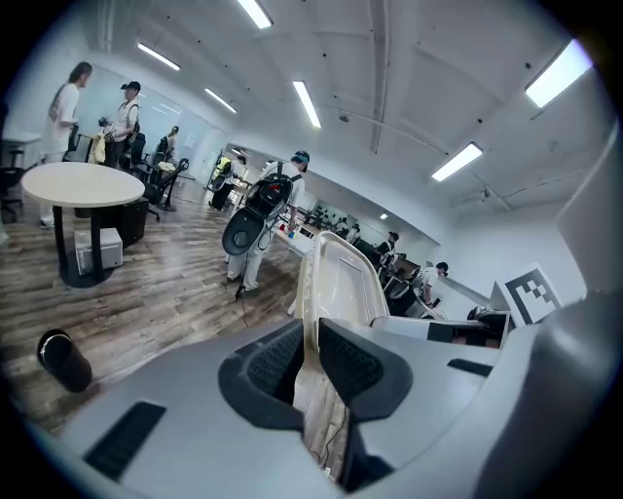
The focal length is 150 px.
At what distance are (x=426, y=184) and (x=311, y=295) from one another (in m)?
5.003

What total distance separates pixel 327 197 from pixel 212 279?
4118 millimetres

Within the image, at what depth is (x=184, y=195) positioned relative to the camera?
3476mm

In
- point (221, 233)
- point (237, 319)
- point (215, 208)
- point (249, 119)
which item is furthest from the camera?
point (249, 119)

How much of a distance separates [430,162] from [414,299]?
329.0 cm

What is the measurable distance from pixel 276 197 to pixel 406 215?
3.918 metres

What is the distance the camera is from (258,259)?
1.596 m

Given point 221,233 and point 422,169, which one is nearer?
point 221,233

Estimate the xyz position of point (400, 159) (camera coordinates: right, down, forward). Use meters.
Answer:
(2.512, -2.455, 3.456)

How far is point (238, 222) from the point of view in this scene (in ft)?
4.329

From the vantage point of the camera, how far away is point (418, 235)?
3946mm

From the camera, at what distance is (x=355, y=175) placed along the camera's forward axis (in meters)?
4.113

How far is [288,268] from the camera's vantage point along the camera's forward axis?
2.923 metres

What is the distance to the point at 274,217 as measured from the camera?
141.2cm

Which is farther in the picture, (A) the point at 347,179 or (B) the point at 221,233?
(A) the point at 347,179

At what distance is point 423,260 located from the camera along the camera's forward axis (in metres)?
3.818

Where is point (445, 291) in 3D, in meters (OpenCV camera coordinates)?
(2.972, 0.998, 2.561)
